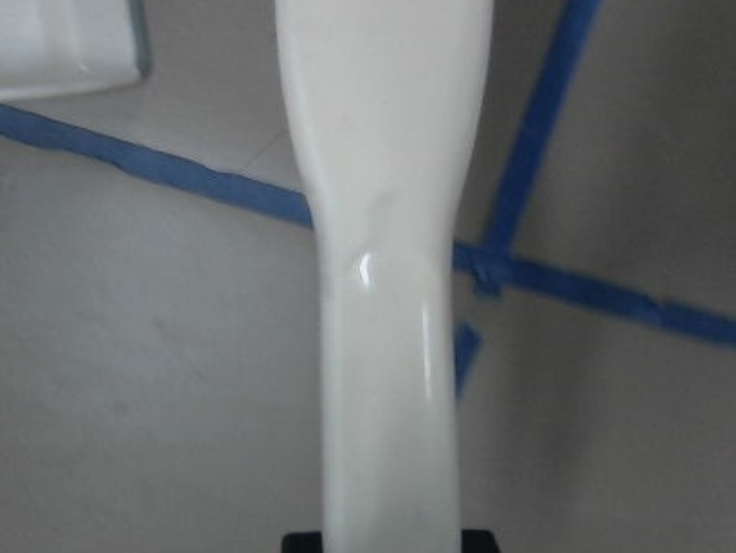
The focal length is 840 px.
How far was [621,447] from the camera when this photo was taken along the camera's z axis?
290mm

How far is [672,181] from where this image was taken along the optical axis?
0.271m

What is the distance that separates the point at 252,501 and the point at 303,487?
0.061 feet

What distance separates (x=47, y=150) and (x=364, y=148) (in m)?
0.154

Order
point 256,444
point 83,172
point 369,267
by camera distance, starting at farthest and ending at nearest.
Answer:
1. point 256,444
2. point 83,172
3. point 369,267

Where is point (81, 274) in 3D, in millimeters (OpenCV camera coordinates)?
(-95, -1, 274)

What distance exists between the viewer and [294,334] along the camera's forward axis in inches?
11.01

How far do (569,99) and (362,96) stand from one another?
131 millimetres

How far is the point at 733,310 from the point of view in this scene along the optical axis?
28.0 centimetres

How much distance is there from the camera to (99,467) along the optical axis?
0.948 feet

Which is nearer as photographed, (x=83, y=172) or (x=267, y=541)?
(x=83, y=172)

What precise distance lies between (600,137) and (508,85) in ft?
0.110

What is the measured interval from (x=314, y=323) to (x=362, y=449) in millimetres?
135

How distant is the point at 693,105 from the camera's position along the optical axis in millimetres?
266

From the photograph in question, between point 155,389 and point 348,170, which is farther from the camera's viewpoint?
point 155,389

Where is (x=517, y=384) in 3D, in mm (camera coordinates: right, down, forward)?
(50, 36, 285)

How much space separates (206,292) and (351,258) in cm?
13.6

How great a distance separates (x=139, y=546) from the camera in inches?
11.64

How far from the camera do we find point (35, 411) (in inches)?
11.18

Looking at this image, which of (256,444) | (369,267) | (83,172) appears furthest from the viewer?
(256,444)

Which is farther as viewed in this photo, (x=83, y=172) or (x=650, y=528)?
(x=650, y=528)

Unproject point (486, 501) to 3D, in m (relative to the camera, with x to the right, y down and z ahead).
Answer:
(0.041, 0.078, 0.294)

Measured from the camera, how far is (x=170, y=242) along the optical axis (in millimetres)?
272
